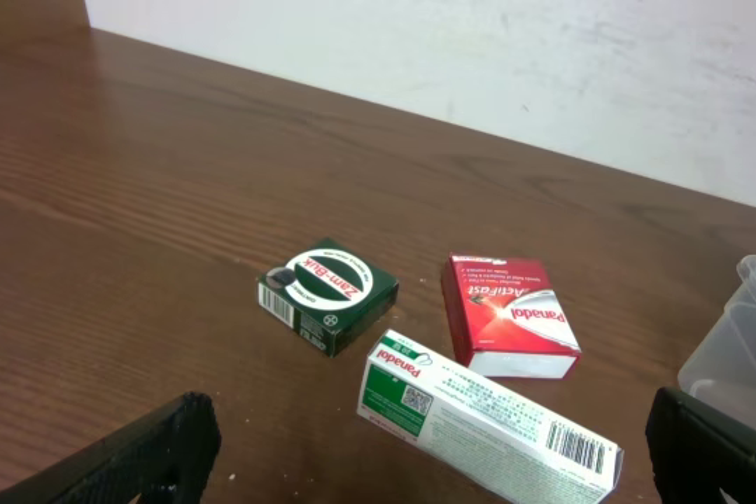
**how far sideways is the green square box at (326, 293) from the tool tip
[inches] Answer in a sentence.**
The lateral move that lines the hand up with the green square box at (326, 293) is 2.3 in to the left.

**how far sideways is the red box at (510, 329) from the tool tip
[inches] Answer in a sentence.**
The lateral move that lines the hand up with the red box at (510, 329) is 2.1 in to the right.

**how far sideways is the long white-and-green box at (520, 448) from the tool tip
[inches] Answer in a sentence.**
The lateral move that lines the hand up with the long white-and-green box at (520, 448) is 1.7 in to the right.

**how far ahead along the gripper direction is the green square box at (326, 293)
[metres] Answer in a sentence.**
The along-axis distance from the fingertips to the green square box at (326, 293) works out to 0.169 m.

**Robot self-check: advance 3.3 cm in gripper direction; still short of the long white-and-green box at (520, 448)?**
Yes.

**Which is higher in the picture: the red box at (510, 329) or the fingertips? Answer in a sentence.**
The red box at (510, 329) is higher in the picture.

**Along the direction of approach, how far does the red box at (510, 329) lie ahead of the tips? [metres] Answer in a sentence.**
Projected onto the approach axis, the distance from the fingertips to the red box at (510, 329) comes to 0.161 m.

